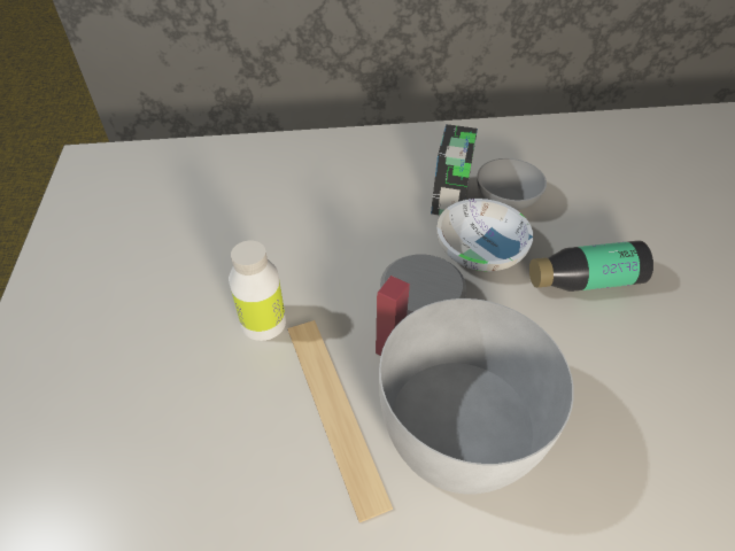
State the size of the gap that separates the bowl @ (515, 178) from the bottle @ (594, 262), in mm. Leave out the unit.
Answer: 77
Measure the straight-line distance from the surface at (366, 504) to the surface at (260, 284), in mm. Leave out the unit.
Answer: 203
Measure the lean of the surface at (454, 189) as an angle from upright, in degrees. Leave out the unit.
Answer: 0
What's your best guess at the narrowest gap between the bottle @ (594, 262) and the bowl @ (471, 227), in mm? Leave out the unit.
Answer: 8
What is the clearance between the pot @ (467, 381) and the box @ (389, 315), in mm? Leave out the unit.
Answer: 13
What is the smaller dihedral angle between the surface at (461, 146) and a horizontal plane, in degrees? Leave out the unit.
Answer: 0
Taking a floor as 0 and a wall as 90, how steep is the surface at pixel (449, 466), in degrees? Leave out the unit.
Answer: 89
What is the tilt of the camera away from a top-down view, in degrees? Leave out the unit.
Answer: 42
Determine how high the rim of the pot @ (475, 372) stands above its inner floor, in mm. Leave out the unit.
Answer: 81
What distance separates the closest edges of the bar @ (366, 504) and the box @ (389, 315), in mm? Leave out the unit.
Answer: 42
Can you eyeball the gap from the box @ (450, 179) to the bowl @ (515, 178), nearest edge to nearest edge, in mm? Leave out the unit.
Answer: 9
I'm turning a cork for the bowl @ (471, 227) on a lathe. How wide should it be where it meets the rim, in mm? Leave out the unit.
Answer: 94
